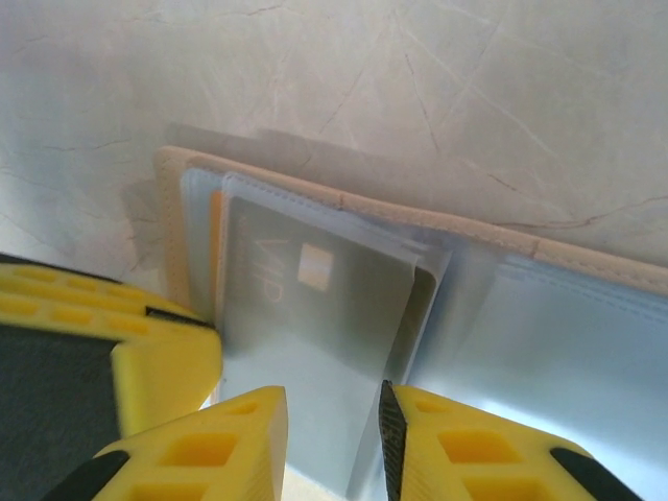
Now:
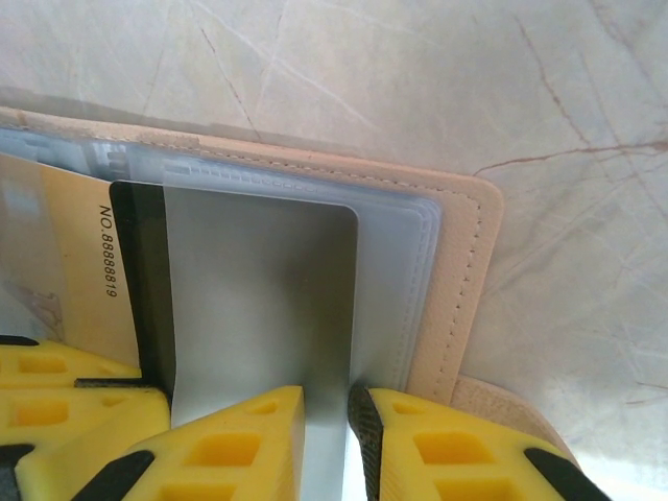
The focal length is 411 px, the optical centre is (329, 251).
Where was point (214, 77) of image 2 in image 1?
[407, 95]
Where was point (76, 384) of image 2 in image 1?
moved
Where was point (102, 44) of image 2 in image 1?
[307, 57]
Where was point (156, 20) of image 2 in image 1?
[363, 42]
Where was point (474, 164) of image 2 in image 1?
[644, 194]
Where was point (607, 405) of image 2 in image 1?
out of view
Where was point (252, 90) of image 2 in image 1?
[440, 109]
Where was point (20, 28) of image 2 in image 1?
[235, 39]
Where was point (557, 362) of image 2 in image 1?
out of view
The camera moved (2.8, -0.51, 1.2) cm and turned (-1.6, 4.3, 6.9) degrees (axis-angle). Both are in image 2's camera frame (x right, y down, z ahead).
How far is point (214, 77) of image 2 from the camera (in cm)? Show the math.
In image 1: (407, 95)
Lens distortion: small
Without the rotation = (407, 95) rotated by (1.6, -4.3, -6.9) degrees = (356, 77)
Disparity in x = 356 − 214 = 142 px
Pixels from centre = 356 − 329 = 27 px
Depth = (focal length × move right − pixels from centre × move ahead) ÷ disparity = (411 × 2.8 − 27 × 1.2) ÷ 142 = (1150.8 − 32.4) ÷ 142 = 1118.4 ÷ 142 = 7.9 cm
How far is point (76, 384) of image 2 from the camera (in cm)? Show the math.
In image 1: it moved, so can't triangulate
Depth ≈ 9.4 cm
